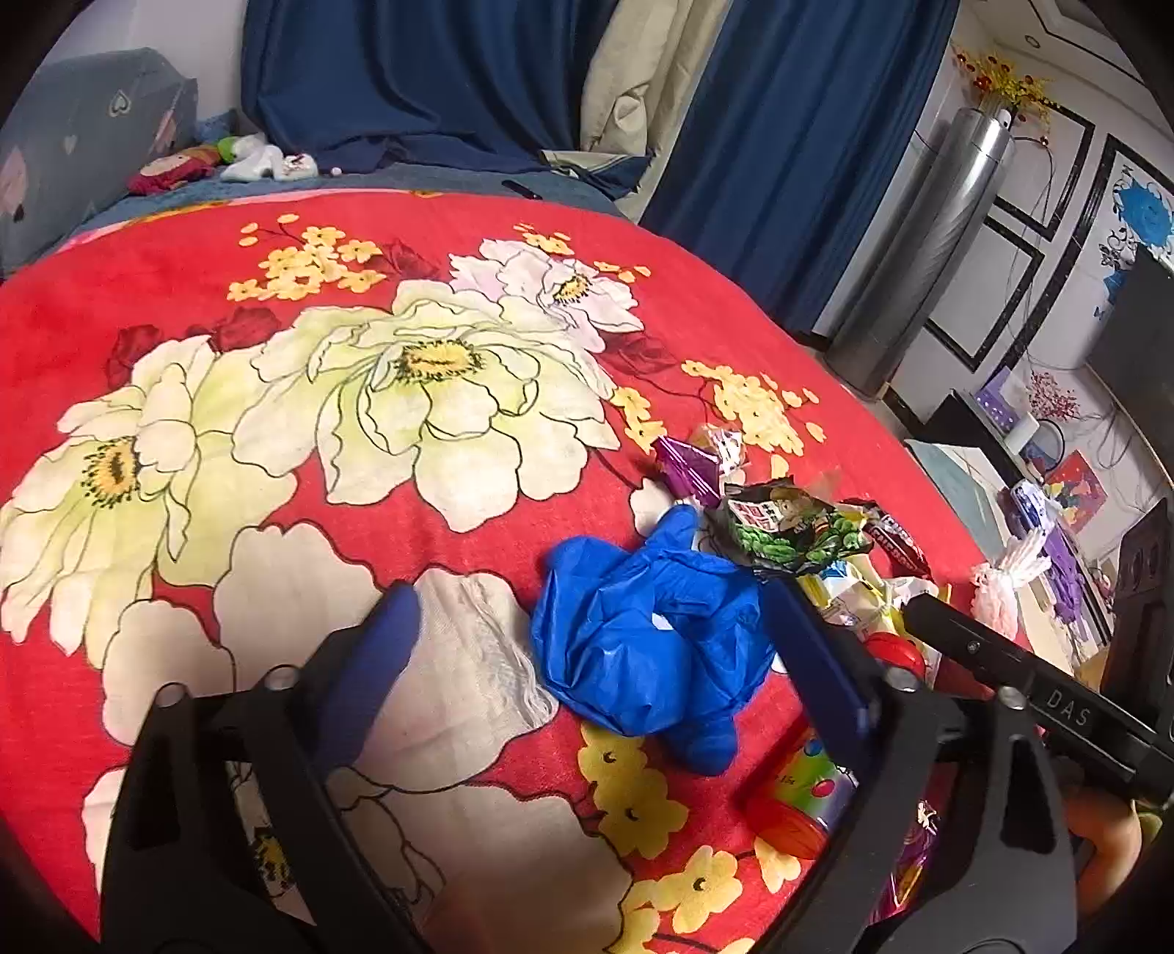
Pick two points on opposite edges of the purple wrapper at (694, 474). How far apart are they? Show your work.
Actual span ≈ 2.8 cm
Edge pixels: (655, 460), (721, 485)
Span in the image = √((721 - 655)² + (485 - 460)²) = 71 px
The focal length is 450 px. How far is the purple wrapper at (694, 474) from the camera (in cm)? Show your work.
Depth = focal length × actual span / span in the image = 450 × 2.8 / 71 = 17.7 cm
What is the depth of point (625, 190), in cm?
126.6
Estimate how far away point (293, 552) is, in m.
0.112
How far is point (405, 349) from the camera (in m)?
0.190
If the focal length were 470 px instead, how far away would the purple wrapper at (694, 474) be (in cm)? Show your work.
Depth = focal length × actual span / span in the image = 470 × 2.8 / 71 = 18.5 cm
